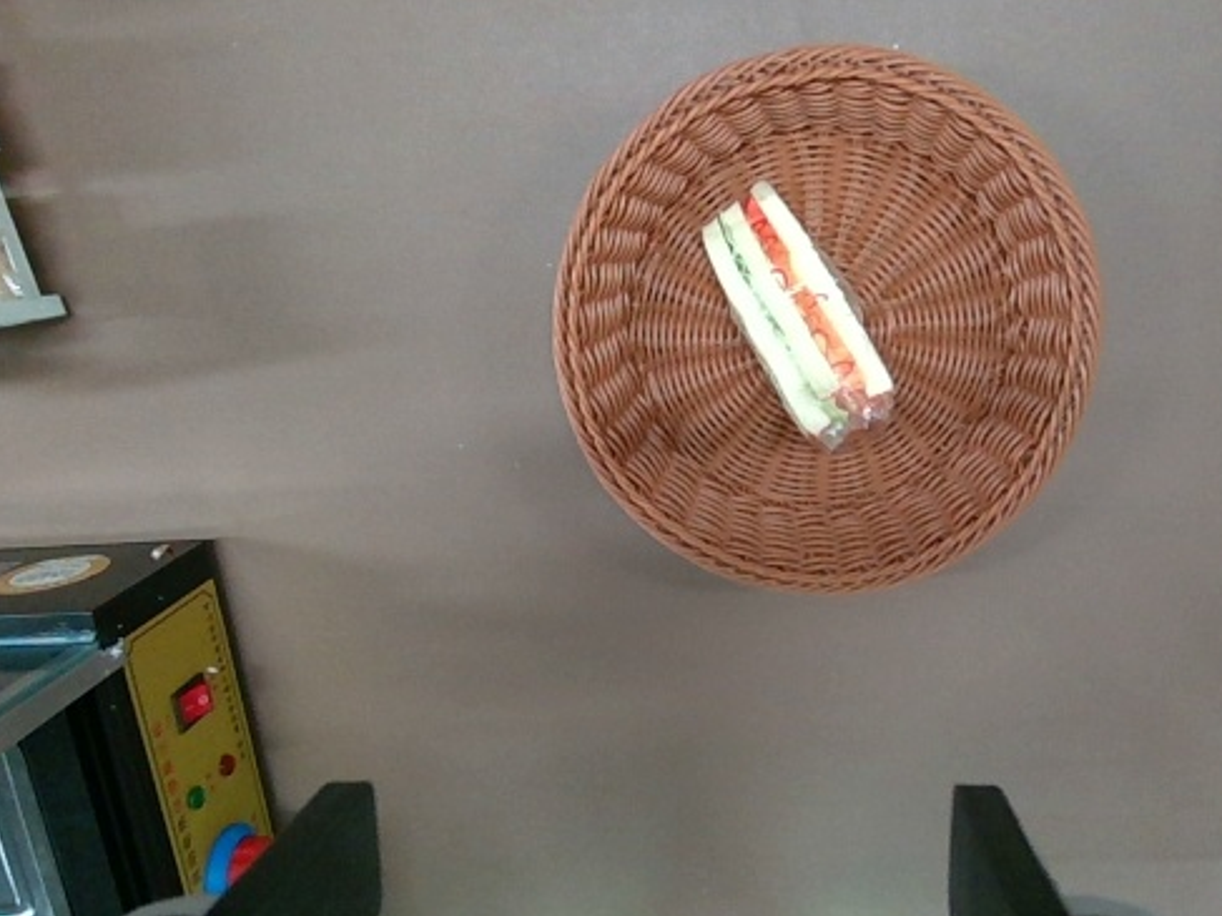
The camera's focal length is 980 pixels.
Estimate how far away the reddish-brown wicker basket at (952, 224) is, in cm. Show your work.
Actual size ≈ 29.0 cm
Opposite edges: (826, 46), (826, 591)
Size in the image = 591 − 46 = 545 px
Distance from the camera = focal length × actual size / size in the image = 980 × 29.0 / 545 = 52.1 cm
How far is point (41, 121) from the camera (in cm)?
55.3
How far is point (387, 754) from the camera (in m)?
0.664
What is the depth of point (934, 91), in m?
0.479
